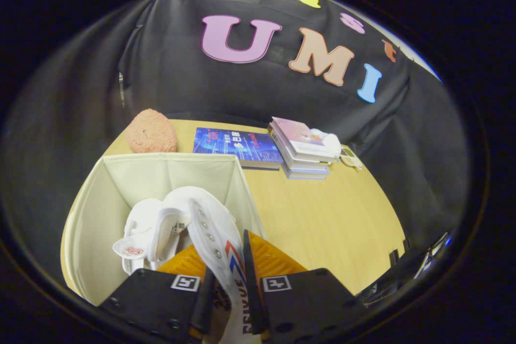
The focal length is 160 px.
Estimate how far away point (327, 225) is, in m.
0.355
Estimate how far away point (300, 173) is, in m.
0.458
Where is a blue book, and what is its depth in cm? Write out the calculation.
Pixel: (251, 145)
Edge pixels: (194, 143), (280, 153)
Size in pixels = sqrt((280 - 194)^2 + (153 - 143)^2) = 87 px
Real size: about 26.0 cm
Depth = focal length * real size / size in pixels = 160 * 26.0 / 87 = 47.8 cm
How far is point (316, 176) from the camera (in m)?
0.483
